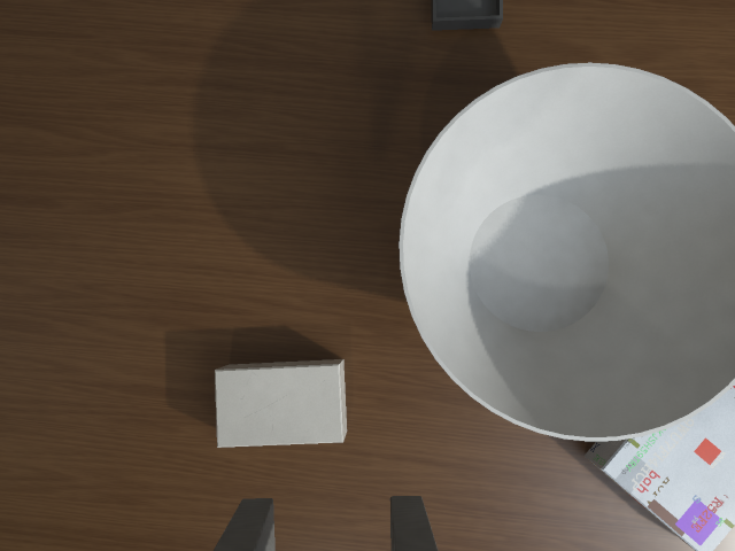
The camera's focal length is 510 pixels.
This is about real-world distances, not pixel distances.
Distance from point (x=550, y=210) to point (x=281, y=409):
7.2 inches
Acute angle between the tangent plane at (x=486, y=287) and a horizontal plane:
0 degrees
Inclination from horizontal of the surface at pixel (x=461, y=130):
64 degrees
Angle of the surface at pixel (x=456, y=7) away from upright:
90 degrees
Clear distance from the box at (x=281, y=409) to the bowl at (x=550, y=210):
2.5 inches
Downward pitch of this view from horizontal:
86 degrees
